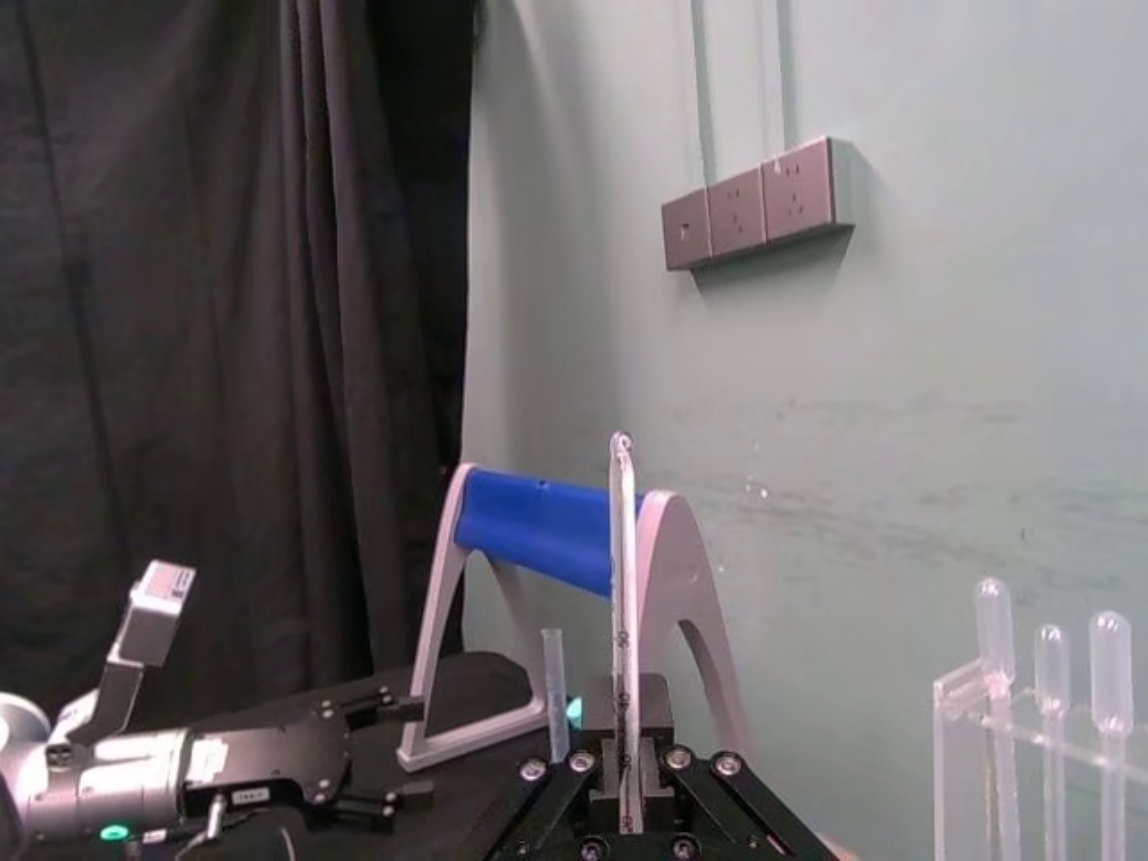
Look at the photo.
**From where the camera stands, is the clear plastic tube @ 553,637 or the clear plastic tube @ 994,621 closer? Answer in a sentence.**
Depth-wise, of the clear plastic tube @ 553,637 and the clear plastic tube @ 994,621, the nearer is the clear plastic tube @ 994,621.

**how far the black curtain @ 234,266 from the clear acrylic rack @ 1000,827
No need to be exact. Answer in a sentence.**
Taking depth into account, the black curtain @ 234,266 and the clear acrylic rack @ 1000,827 are 1.25 meters apart.

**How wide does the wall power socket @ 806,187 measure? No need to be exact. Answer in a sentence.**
The breadth of the wall power socket @ 806,187 is about 0.09 meters.

